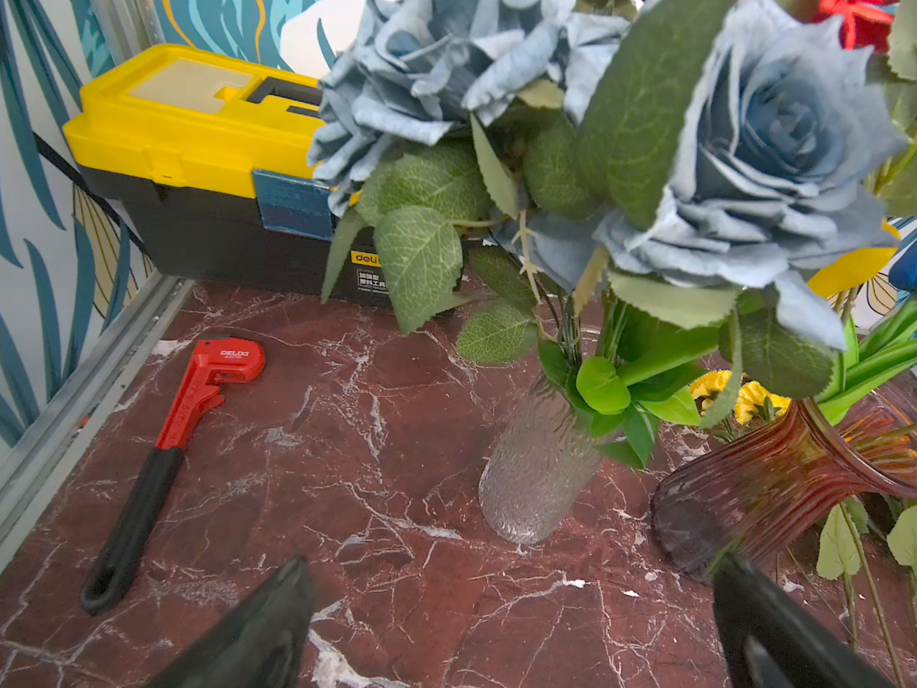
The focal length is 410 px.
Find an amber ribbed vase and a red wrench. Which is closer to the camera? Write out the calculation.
Amber ribbed vase: at (753, 493), depth ~ 32.1 cm
Red wrench: at (226, 360), depth ~ 38.8 cm
Depths: 32.1 < 38.8
Closer: amber ribbed vase
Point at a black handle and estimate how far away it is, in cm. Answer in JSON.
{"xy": [110, 578], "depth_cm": 28.0}
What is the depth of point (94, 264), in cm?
42.3
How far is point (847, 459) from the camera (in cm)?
24.7
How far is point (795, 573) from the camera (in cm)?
42.3
